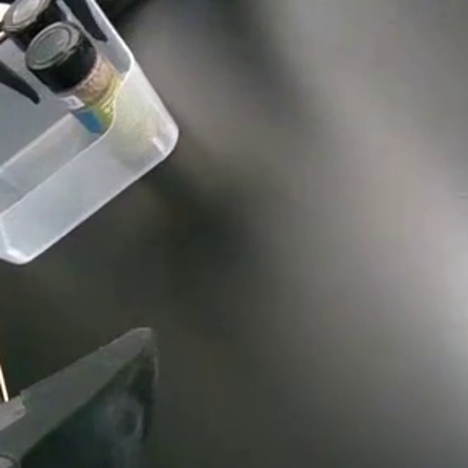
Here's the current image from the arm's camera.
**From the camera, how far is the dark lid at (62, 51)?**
35.2 centimetres

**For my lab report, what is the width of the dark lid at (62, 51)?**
4.3 centimetres

